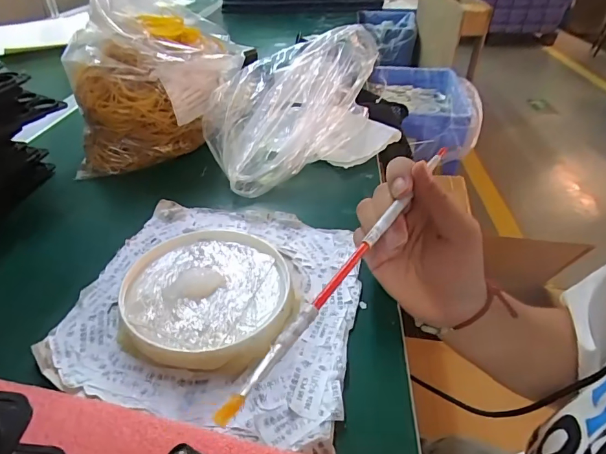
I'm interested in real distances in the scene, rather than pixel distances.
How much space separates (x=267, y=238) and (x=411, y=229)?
0.125 m

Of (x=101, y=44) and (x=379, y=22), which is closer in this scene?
(x=101, y=44)

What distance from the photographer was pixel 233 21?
1.250m

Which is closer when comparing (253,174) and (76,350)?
(76,350)

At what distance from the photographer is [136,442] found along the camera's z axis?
0.204 meters

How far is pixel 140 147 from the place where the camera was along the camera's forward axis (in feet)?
1.410

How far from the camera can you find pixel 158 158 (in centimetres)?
45.0

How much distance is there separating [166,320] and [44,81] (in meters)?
0.799

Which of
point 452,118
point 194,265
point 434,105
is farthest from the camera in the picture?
point 434,105

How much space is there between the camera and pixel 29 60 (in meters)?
0.804

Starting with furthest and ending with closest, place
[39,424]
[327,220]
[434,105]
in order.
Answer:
[434,105], [327,220], [39,424]

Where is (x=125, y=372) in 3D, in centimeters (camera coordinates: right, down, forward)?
(-11.1, 9.1, 24.5)

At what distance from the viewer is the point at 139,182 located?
45.5 cm

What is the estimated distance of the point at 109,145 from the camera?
0.433 metres

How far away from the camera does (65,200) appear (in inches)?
16.14

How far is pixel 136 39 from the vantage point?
0.381 m

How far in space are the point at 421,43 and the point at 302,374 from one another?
2.584m

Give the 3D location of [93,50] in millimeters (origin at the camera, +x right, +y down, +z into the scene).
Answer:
(-219, -184, 407)

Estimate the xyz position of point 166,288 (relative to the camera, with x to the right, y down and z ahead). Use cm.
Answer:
(-10.0, 4.5, 28.8)

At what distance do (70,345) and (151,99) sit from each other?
25.7 cm

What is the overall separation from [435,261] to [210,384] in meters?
0.162

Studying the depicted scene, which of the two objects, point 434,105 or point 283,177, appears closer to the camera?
point 283,177

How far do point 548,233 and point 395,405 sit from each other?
2.322 meters
